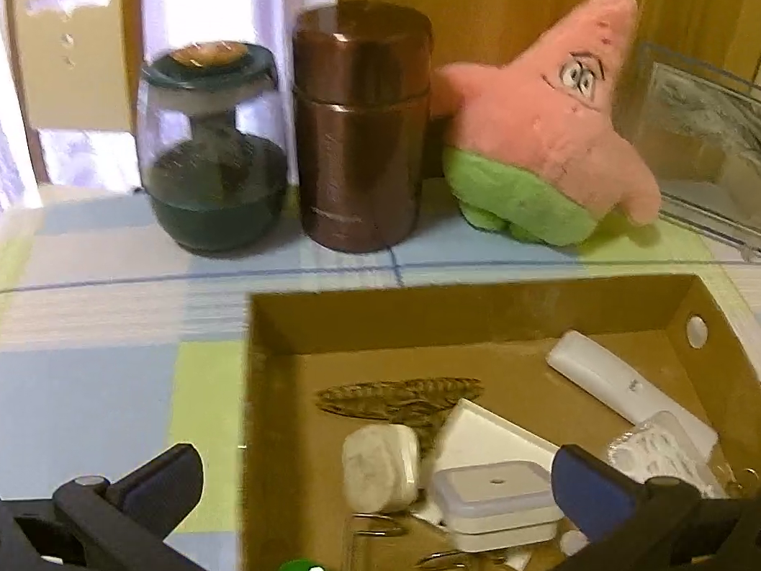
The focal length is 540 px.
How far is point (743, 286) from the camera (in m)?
0.46
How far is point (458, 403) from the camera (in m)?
0.35
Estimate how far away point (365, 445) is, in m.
0.29
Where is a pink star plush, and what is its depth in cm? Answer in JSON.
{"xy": [545, 128], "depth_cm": 39.3}
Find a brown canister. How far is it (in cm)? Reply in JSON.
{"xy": [360, 128], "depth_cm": 38.2}
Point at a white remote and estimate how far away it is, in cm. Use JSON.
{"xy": [624, 389], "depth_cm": 35.1}
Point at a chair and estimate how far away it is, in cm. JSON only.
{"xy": [68, 49], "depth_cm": 86.3}
